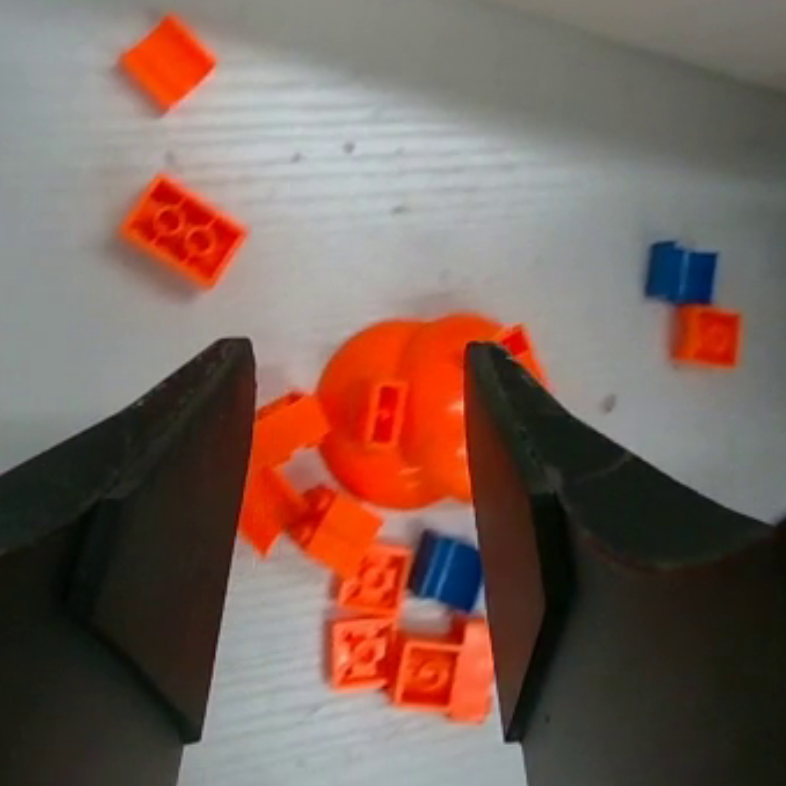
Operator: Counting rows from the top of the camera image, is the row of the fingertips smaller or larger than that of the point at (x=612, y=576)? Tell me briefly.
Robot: The row number is smaller for the fingertips.
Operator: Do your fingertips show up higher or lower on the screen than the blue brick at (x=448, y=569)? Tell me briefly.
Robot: In the photo, the fingertips appear higher than the blue brick at (x=448, y=569).
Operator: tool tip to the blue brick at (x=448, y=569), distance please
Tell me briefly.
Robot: Distance is 9.3 centimeters.
